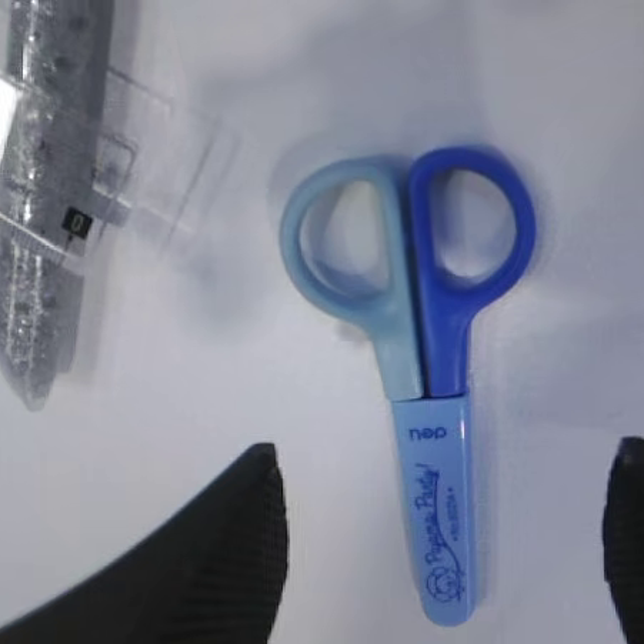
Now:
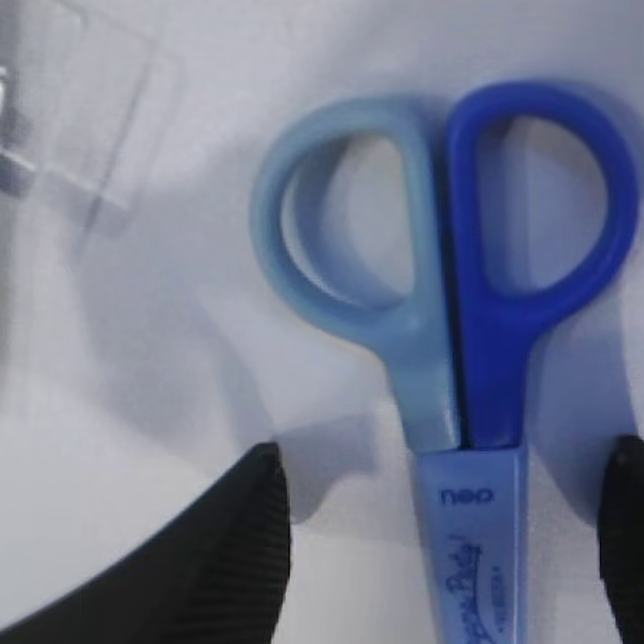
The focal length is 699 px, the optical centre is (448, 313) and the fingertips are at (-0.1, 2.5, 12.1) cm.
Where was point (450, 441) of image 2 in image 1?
[416, 392]
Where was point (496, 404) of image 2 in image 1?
[447, 365]
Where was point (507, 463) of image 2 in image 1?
[455, 408]
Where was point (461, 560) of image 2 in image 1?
[425, 483]
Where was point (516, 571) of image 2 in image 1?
[465, 490]
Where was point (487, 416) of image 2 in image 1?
[441, 373]
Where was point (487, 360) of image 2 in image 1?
[440, 333]
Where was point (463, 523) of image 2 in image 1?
[425, 454]
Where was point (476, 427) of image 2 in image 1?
[433, 382]
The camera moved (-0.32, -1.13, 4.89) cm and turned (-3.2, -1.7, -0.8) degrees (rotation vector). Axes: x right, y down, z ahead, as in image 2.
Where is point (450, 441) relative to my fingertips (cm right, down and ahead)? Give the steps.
In image 1: (416, 392)
Lens distortion: small
Corrected for the turn = (416, 392) rotated by (3.2, 1.7, 0.8) degrees = (436, 352)
Parallax in y = 352 − 441 = -89 px
Pixels from centre = 352 − 313 = 39 px
Depth = (focal length × move down − pixels from centre × move ahead) ÷ parallax = (699 × (-1.13) − 39 × 4.89) ÷ (-89) = (-789.87 − 190.71) ÷ (-89) = -980.58 ÷ (-89) = 11.0 cm
Right of the camera = (x − centre x) × depth ÷ focal length = (450 − 448) × 11.0 ÷ 699 = 0.0 cm
Down from the camera = (y − centre y) × depth ÷ focal length = (441 − 313) × 11.0 ÷ 699 = 2.0 cm
From the fingertips = (right, down, depth) − fingertips = (0.0, 2.0, 11.0) − (-0.1, 2.5, 12.1) = (0.1, -0.5, -1.1) cm
Would the fingertips close on that exact spot? yes
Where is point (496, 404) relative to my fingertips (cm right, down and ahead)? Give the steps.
In image 1: (447, 365)
Lens distortion: small
Corrected for the turn = (447, 365) rotated by (3.2, 1.7, 0.8) degrees = (467, 326)
Parallax in y = 326 − 404 = -78 px
Pixels from centre = 326 − 313 = 13 px
Depth = (focal length × move down − pixels from centre × move ahead) ÷ parallax = (699 × (-1.13) − 13 × 4.89) ÷ (-78) = (-789.87 − 63.57) ÷ (-78) = -853.44 ÷ (-78) = 10.9 cm
Right of the camera = (x − centre x) × depth ÷ focal length = (496 − 448) × 10.9 ÷ 699 = 0.7 cm
Down from the camera = (y − centre y) × depth ÷ focal length = (404 − 313) × 10.9 ÷ 699 = 1.4 cm
From the fingertips = (right, down, depth) − fingertips = (0.7, 1.4, 10.9) − (-0.1, 2.5, 12.1) = (0.8, -1.1, -1.2) cm
Would the fingertips close on that exact spot? maybe
